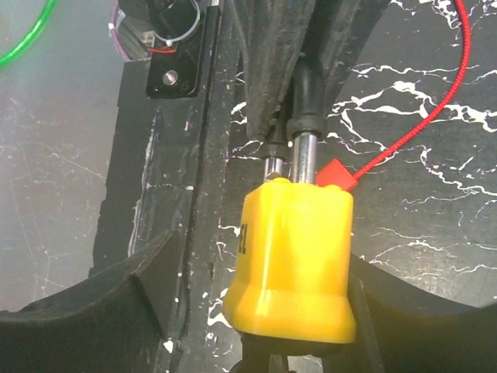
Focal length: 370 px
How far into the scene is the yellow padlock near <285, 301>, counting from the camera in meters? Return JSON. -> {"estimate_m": 0.079}
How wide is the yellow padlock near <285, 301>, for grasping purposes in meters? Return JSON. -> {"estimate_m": 0.027}
